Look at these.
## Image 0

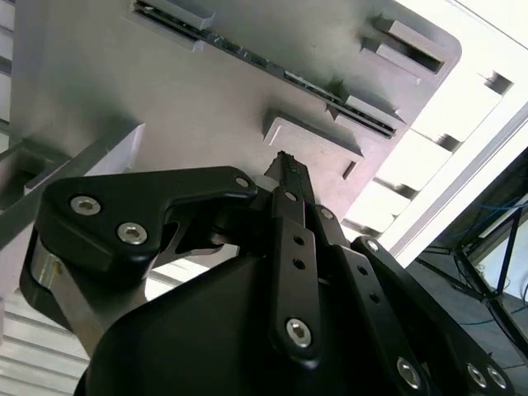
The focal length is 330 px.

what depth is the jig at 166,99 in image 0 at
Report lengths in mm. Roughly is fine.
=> Approximately 185 millimetres.
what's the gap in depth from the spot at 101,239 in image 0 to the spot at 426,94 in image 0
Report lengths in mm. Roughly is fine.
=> Close to 108 millimetres.
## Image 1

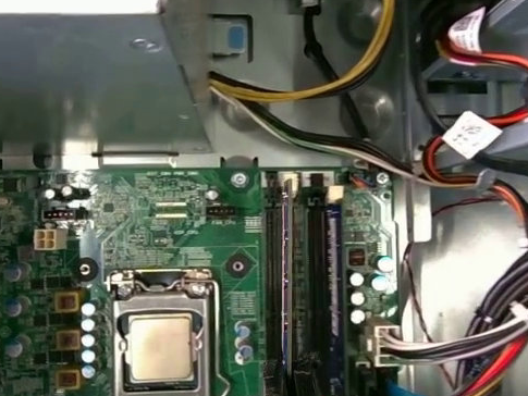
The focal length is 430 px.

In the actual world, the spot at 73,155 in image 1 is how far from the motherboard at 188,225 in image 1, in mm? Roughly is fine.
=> Best guess: 71 millimetres.
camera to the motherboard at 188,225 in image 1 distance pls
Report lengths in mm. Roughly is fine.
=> Approximately 214 millimetres.
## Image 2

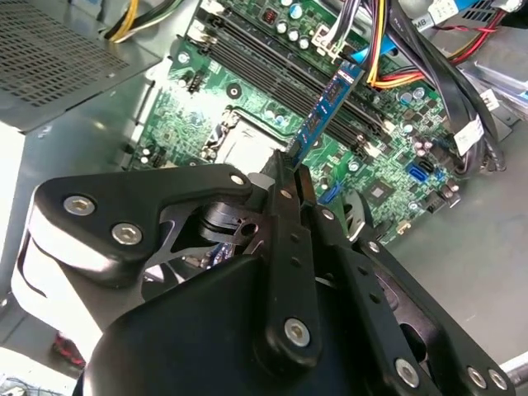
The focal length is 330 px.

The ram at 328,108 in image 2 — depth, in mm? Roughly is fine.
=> About 155 millimetres from the camera.
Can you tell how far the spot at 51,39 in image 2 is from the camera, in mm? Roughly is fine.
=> The depth is 185 millimetres.
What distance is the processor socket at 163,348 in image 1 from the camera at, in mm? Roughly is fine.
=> About 204 millimetres.
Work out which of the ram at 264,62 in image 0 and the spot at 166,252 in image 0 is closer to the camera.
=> Looks like the spot at 166,252 in image 0.
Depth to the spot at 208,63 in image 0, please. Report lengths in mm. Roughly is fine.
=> About 174 millimetres.
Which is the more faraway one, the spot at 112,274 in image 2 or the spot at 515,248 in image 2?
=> It would be the spot at 515,248 in image 2.
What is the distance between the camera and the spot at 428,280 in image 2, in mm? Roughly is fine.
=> It's roughly 253 millimetres from the lens.
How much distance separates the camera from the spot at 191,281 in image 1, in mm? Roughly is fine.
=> It's 211 millimetres away.
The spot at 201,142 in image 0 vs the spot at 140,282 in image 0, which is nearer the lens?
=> the spot at 140,282 in image 0
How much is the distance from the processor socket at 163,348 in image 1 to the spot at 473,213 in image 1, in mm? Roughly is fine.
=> 180 millimetres
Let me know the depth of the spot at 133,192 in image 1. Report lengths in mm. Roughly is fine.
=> Close to 214 millimetres.
